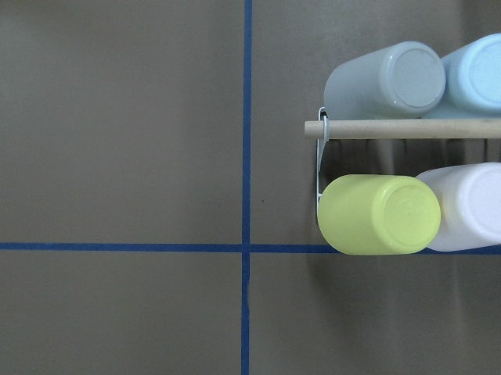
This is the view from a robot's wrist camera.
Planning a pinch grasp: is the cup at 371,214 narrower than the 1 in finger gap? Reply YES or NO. NO
